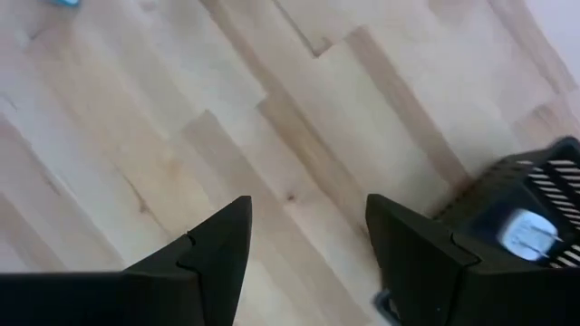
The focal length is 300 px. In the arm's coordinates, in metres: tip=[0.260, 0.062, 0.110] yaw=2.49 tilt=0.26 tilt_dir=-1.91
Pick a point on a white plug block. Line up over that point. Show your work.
White plug block: pixel (525, 236)
Spot straight below the gripper: (314, 169)
Offset right in the image ≈ 0.140 m
Offset up in the image ≈ -0.039 m
Image right, in the arm's axes = (cos(yaw), sin(yaw)) = (cos(2.49), sin(2.49)) = (-0.795, 0.606)
Image up, in the arm's axes = (-sin(yaw), cos(yaw)) = (-0.606, -0.795)
Move = offset right · image right + offset up · image up = 0.140 · (-0.795, 0.606) + (-0.039) · (-0.606, -0.795) = (-0.088, 0.116) m
Goal = tip + move = (0.260, 0.062) + (-0.088, 0.116) = (0.172, 0.178) m
Distance to move = √((-0.088)² + 0.116²) = 0.146 m
Lined up already (within 0.02 m)? 0.146 ≥ 0.02, so no
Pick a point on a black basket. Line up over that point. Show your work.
Black basket: pixel (535, 185)
Spot straight below the gripper: (314, 169)
Offset right in the image ≈ 0.166 m
Offset up in the image ≈ -0.009 m
Image right, in the arm's axes = (cos(yaw), sin(yaw)) = (cos(2.49), sin(2.49)) = (-0.795, 0.606)
Image up, in the arm's axes = (-sin(yaw), cos(yaw)) = (-0.606, -0.795)
Move = offset right · image right + offset up · image up = 0.166 · (-0.795, 0.606) + (-0.009) · (-0.606, -0.795) = (-0.127, 0.108) m
Goal = tip + move = (0.260, 0.062) + (-0.127, 0.108) = (0.133, 0.170) m
Distance to move = √((-0.127)² + 0.108²) = 0.167 m
Lined up already (within 0.02 m)? 0.167 ≥ 0.02, so no
